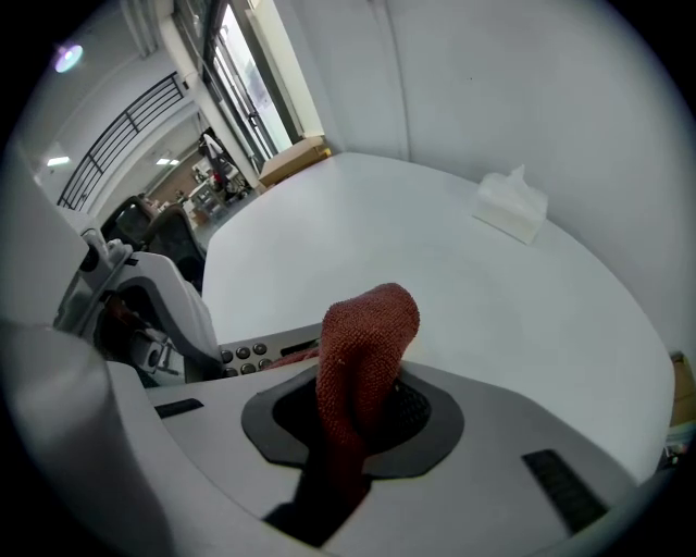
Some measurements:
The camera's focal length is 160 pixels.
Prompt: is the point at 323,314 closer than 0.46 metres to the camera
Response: yes

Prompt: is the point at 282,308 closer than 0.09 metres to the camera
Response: no

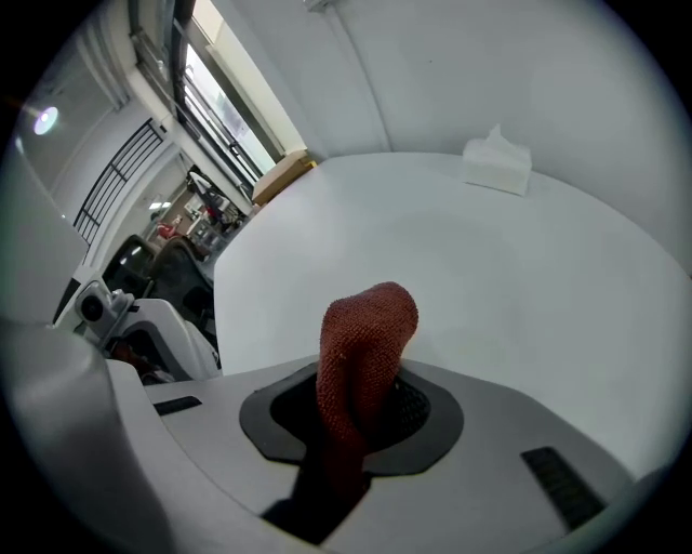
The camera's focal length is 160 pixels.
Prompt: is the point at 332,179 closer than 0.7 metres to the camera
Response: yes

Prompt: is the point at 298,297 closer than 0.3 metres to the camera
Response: yes

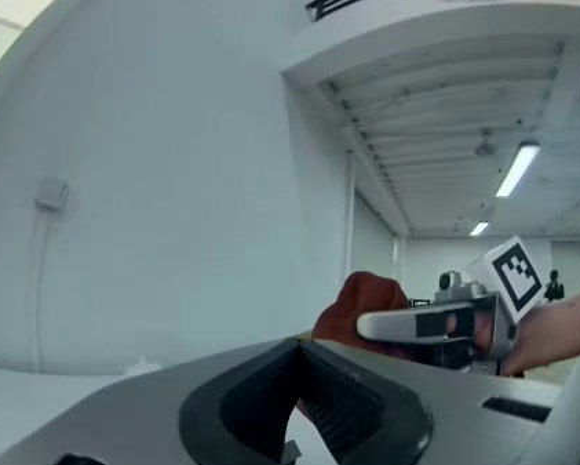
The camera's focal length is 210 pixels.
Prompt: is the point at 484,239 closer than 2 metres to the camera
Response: no

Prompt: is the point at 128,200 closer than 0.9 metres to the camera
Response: yes

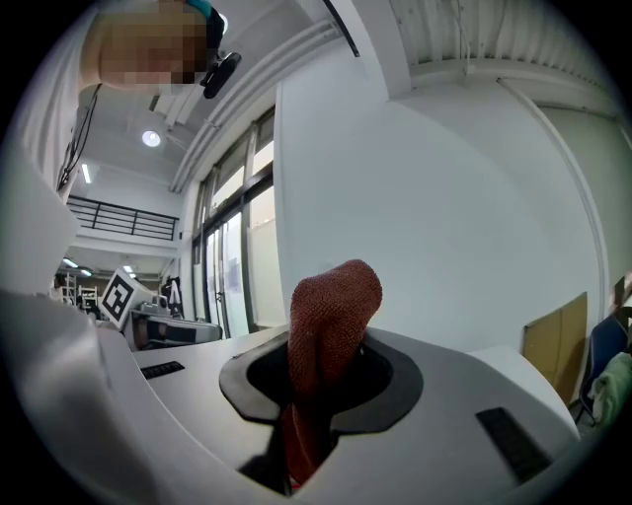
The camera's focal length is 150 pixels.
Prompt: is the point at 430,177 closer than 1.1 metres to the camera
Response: yes

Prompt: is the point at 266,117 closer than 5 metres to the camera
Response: yes

